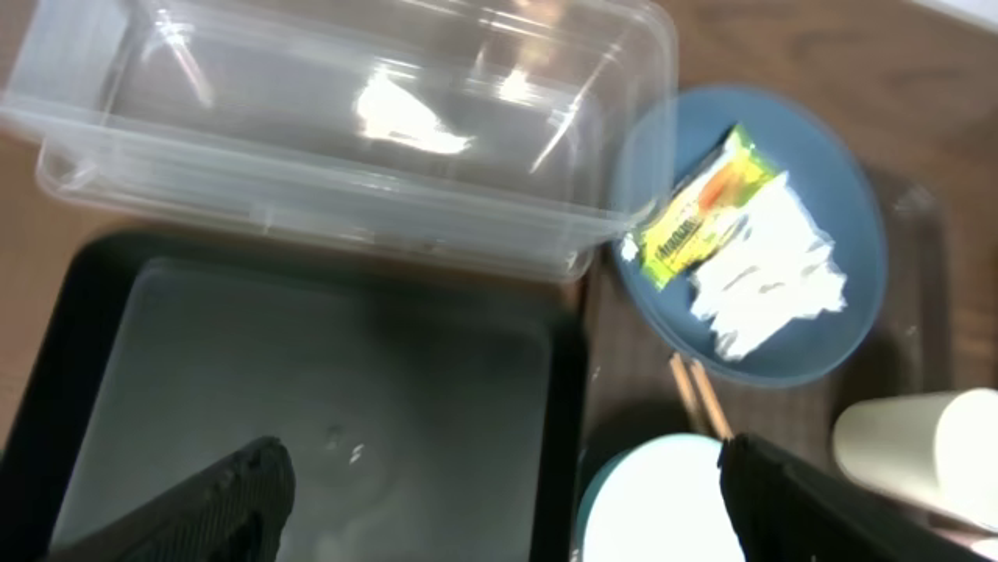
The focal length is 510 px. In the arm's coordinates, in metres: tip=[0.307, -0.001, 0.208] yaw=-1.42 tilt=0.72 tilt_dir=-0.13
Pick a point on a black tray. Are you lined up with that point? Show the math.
Black tray: at (223, 344)
Spot straight below the gripper: (412, 419)
Error right in the picture ~ -0.108 m
Error up in the picture ~ 0.041 m
Picture right, in the arm's axes = (cos(yaw), sin(yaw)) = (cos(-1.42), sin(-1.42)) = (0.150, -0.989)
Picture up, in the arm's axes = (-sin(yaw), cos(yaw)) = (0.989, 0.150)
Move = error right * picture right + error up * picture up = -0.108 * (0.150, -0.989) + 0.041 * (0.989, 0.150) = (0.024, 0.113) m
Target = tip + move = (0.307, -0.001) + (0.024, 0.113) = (0.331, 0.112) m
Distance to move = sqrt(0.024**2 + 0.113**2) = 0.116 m
Lined up (within 0.02 m)? 0.116 >= 0.02, so no
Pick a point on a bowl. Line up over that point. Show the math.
Bowl: at (813, 344)
Spot straight below the gripper: (412, 419)
Error right in the picture ~ 0.257 m
Error up in the picture ~ 0.049 m
Picture right, in the arm's axes = (cos(yaw), sin(yaw)) = (cos(-1.42), sin(-1.42)) = (0.150, -0.989)
Picture up, in the arm's axes = (-sin(yaw), cos(yaw)) = (0.989, 0.150)
Move = error right * picture right + error up * picture up = 0.257 * (0.150, -0.989) + 0.049 * (0.989, 0.150) = (0.087, -0.247) m
Target = tip + move = (0.307, -0.001) + (0.087, -0.247) = (0.394, -0.248) m
Distance to move = sqrt(0.087**2 + (-0.247)**2) = 0.262 m
Lined up before the move (within 0.02 m)? 0.262 >= 0.02, so no
